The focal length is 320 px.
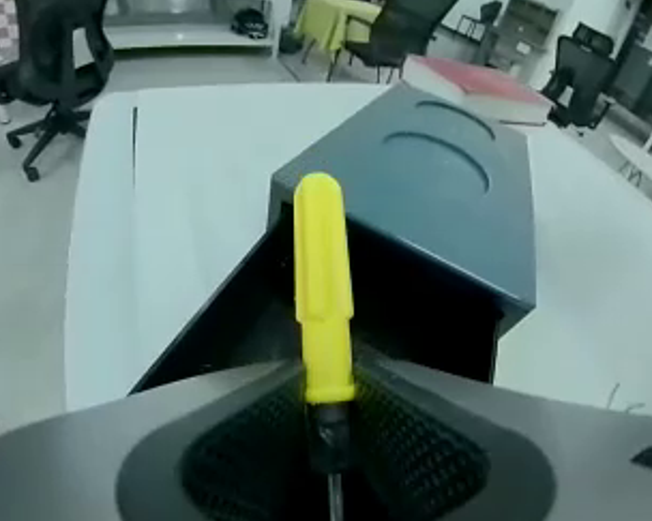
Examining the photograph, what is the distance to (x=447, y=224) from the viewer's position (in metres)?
0.17

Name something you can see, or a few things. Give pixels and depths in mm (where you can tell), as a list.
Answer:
- container (440,191): 192 mm
- yellow handle (322,279)

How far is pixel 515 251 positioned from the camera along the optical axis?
0.17m

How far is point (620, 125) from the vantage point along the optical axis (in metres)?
3.56

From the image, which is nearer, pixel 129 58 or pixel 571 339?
pixel 571 339

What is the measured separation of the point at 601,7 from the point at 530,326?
5.52m

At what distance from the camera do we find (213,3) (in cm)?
311.5

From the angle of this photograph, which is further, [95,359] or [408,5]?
[408,5]

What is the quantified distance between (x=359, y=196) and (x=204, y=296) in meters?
0.12

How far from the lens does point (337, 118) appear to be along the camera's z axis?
0.37 m

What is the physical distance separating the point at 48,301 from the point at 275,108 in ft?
3.73

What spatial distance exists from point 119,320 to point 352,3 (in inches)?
122.14

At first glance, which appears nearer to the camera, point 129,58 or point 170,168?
point 170,168

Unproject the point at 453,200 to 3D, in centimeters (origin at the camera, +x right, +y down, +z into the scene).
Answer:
(7.9, -3.5, 18.9)

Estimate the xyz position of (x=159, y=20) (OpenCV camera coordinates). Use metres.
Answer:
(-1.758, -2.424, 2.537)

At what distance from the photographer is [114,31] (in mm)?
2198

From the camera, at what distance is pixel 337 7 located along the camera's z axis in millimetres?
2043

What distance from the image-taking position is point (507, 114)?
47.9cm
